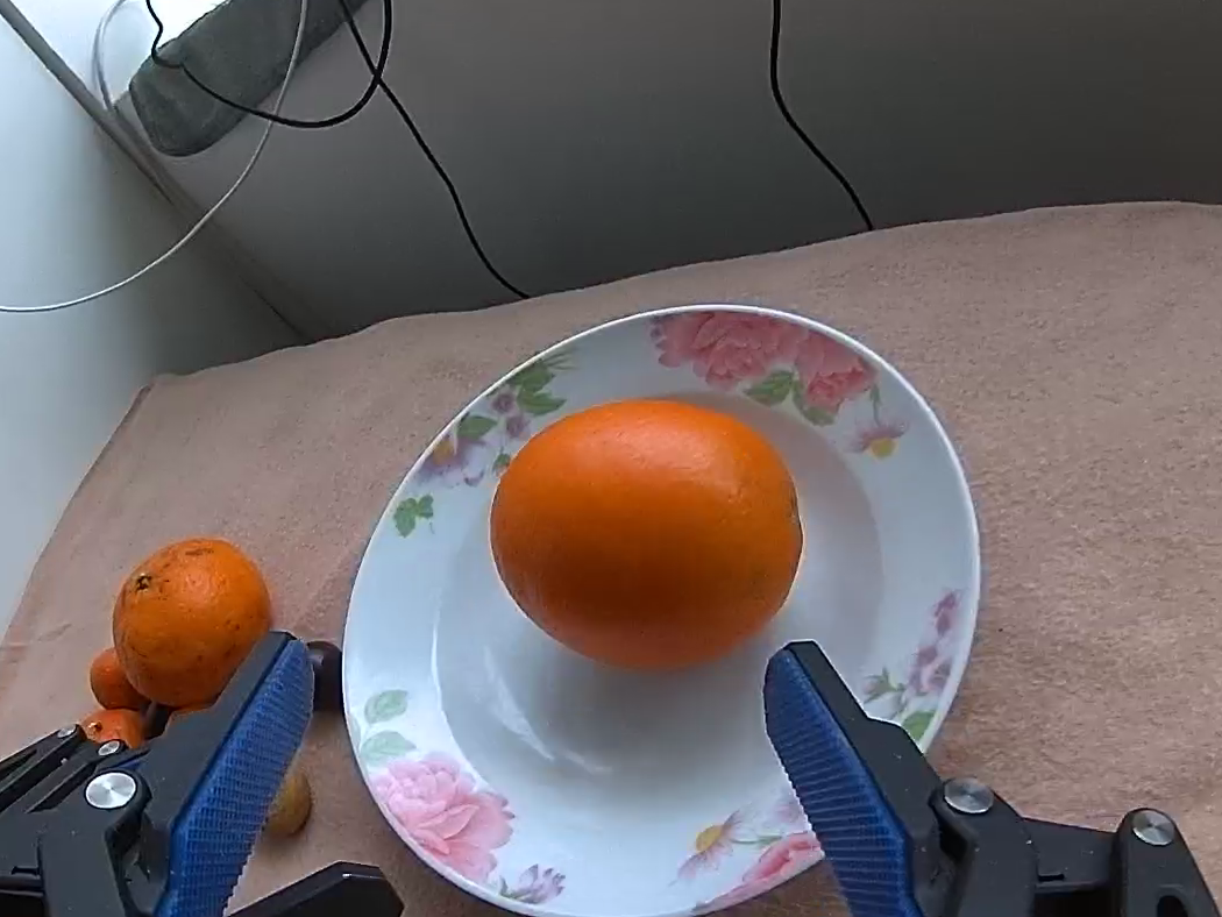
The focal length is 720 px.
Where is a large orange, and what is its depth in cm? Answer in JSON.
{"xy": [646, 534], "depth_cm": 14.7}
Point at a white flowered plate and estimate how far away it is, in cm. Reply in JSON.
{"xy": [611, 872], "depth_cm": 14.1}
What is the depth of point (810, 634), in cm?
16.9
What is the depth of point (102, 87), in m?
0.454
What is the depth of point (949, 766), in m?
0.137
